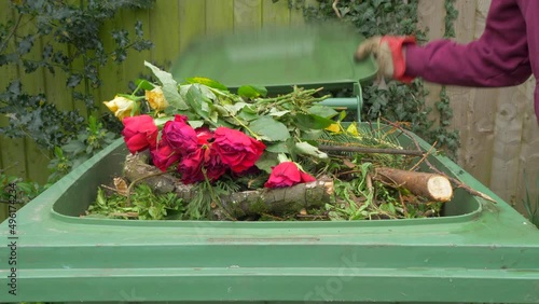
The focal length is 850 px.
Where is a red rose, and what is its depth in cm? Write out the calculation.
Pixel: (237, 149)
Endpoints: (213, 135), (257, 160)
Size in pixels = sqrt((257 - 213)^2 + (160 - 135)^2) = 51 px
Real size ≈ 8.7 cm
Distance = focal length * real size / size in pixels = 850 * 8.7 / 51 = 145.0 cm
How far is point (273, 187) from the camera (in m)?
1.480
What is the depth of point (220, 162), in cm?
149.8
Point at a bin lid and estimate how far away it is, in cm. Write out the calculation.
Pixel: (277, 58)
Endpoints: (174, 63), (372, 58)
Size in pixels = sqrt((372 - 174)^2 + (63 - 58)^2) = 198 px
Real size ≈ 47.1 cm
Distance = focal length * real size / size in pixels = 850 * 47.1 / 198 = 202.2 cm
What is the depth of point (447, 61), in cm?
164.1
